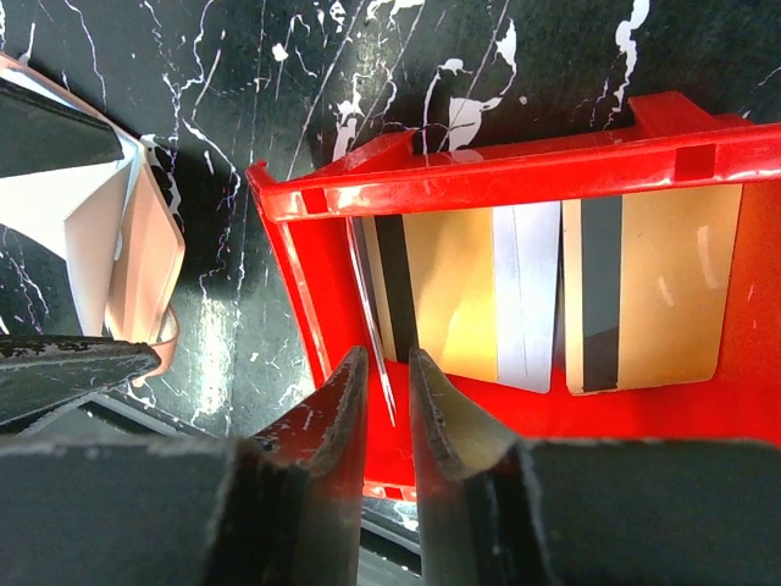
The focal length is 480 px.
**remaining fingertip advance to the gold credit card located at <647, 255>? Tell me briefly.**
Around 3.0 cm forward.

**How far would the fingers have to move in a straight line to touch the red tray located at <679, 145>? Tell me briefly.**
The fingertips are 9.4 cm from the red tray.

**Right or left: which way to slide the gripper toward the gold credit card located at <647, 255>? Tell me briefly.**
Right, that's it.

